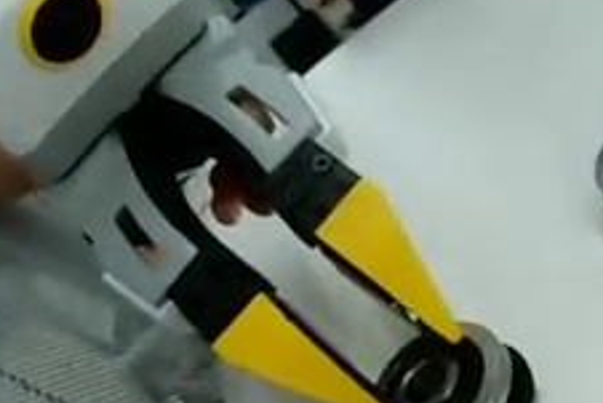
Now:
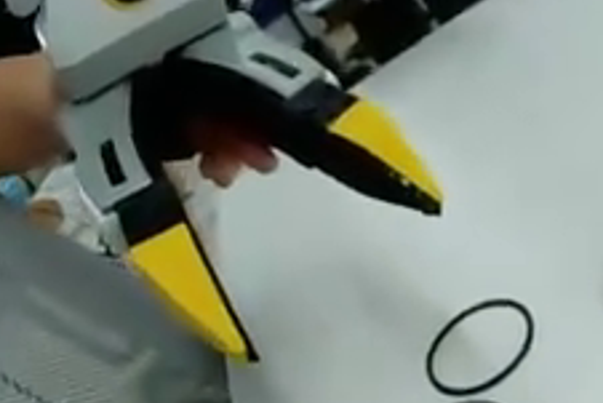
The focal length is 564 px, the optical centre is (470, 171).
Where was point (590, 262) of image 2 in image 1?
[566, 177]
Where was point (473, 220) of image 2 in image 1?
[448, 164]
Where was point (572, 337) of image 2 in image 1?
[548, 256]
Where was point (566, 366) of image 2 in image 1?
[543, 288]
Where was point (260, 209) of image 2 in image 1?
hidden
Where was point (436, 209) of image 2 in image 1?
moved
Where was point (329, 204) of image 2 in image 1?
hidden
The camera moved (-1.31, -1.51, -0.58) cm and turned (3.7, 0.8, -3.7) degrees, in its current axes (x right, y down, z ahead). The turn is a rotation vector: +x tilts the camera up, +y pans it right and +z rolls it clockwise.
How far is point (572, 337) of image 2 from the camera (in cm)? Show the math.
Same point in image 1: (548, 256)
Lens distortion: too large to triangulate
Estimated depth ≈ 18.2 cm
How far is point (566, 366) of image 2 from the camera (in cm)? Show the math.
Same point in image 1: (543, 288)
Lens distortion: too large to triangulate
Estimated depth ≈ 17.4 cm
